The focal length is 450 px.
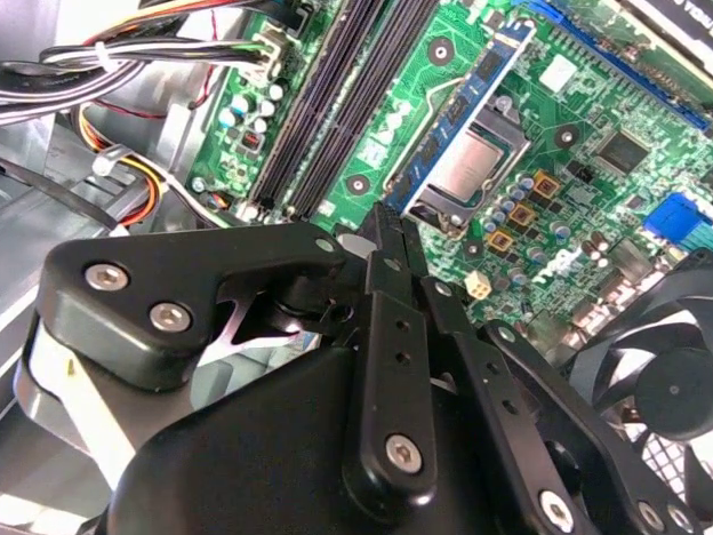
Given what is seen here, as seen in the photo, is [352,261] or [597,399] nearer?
[352,261]

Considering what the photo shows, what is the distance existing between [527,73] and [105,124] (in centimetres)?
21.8

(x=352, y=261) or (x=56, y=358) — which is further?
(x=352, y=261)

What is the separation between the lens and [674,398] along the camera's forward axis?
0.578 feet

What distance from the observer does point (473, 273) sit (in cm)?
26.4

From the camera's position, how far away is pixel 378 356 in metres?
0.08

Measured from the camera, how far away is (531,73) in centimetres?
20.7

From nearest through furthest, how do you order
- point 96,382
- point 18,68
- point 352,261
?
point 96,382 < point 352,261 < point 18,68

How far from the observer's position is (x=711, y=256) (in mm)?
187

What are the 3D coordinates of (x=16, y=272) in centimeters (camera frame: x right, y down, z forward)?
(-11.4, 0.2, 15.0)

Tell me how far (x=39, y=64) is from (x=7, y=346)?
0.11 m

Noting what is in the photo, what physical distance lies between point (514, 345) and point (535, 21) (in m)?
0.15

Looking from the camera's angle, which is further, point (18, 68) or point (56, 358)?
point (18, 68)

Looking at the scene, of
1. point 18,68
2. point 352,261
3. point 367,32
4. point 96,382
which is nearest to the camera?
point 96,382

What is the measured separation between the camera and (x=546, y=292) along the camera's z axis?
0.894 feet

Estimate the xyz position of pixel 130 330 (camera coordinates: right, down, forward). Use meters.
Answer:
(-0.034, 0.010, 0.068)

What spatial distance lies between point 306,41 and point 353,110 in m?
0.04

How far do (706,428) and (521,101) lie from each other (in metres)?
0.15

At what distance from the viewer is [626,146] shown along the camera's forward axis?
0.22m

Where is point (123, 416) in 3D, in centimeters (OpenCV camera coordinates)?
(-3.5, 2.2, 6.7)

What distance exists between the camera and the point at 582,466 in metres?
0.10

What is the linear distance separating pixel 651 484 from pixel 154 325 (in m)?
0.10

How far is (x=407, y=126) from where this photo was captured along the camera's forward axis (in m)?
0.22
